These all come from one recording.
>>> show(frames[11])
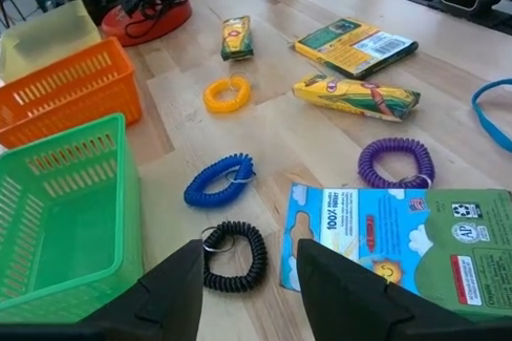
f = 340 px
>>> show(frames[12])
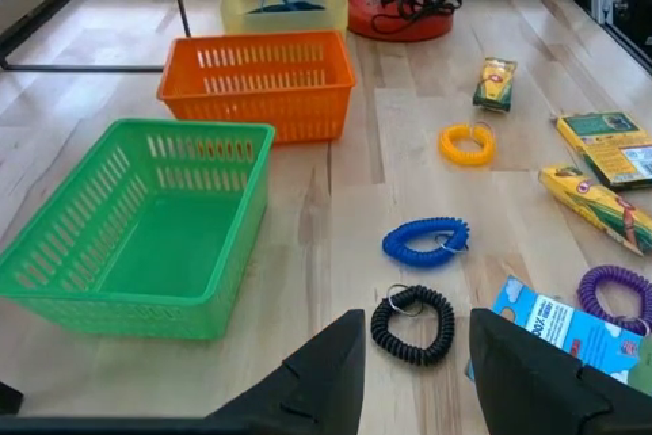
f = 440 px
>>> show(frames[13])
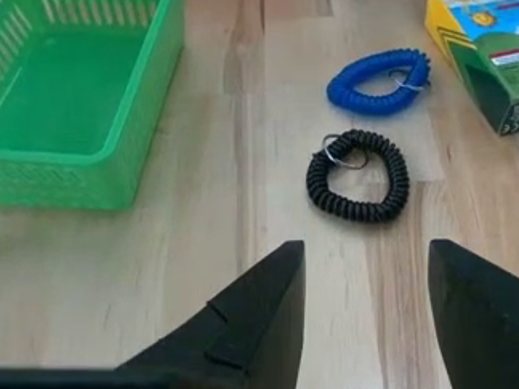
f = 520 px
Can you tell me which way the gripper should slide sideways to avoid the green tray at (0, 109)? right
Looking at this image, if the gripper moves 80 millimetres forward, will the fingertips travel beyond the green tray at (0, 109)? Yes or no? No.
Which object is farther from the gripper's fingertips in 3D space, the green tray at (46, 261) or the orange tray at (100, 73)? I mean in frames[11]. orange tray
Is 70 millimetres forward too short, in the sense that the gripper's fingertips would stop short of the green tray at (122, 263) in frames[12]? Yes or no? Yes.
